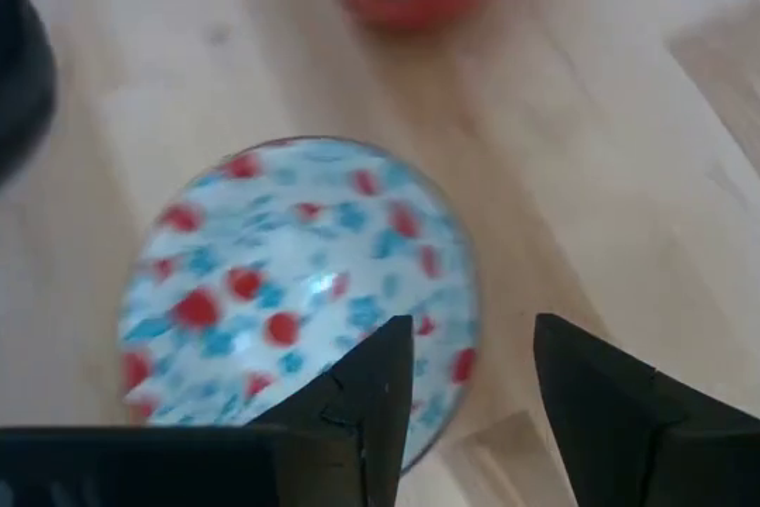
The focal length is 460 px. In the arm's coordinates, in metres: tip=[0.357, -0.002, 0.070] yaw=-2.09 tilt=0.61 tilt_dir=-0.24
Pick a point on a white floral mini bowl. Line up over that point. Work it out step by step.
White floral mini bowl: pixel (307, 245)
Where the gripper would land: (500, 349)
Offset right in the image ≈ -0.077 m
Offset up in the image ≈ 0.042 m
Image right, in the arm's axes = (cos(yaw), sin(yaw)) = (cos(-2.09), sin(-2.09)) = (-0.496, -0.868)
Image up, in the arm's axes = (-sin(yaw), cos(yaw)) = (0.868, -0.496)
Move = offset right × image right + offset up × image up = -0.077 × (-0.496, -0.868) + 0.042 × (0.868, -0.496) = (0.075, 0.046) m
Goal = tip + move = (0.357, -0.002) + (0.075, 0.046) = (0.432, 0.044) m
Length of the move = √(0.075² + 0.046²) = 0.088 m
Lined up already (within 0.02 m)? 0.088 ≥ 0.02, so no
